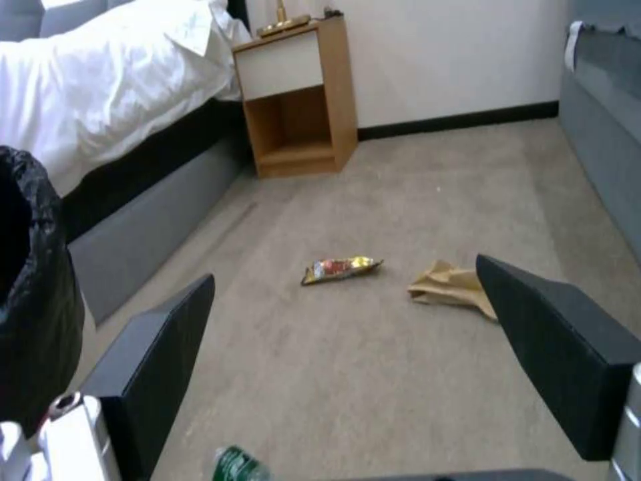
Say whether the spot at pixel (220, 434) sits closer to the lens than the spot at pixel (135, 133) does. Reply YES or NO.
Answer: YES
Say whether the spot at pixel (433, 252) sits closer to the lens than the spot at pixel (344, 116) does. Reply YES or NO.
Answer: YES
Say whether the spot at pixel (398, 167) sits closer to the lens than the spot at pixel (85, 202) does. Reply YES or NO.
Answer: NO
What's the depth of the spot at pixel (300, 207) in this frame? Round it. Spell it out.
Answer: Forty-six inches
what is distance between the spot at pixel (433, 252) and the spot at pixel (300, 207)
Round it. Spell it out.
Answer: Twenty inches
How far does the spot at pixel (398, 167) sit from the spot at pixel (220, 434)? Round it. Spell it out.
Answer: Thirty-seven inches
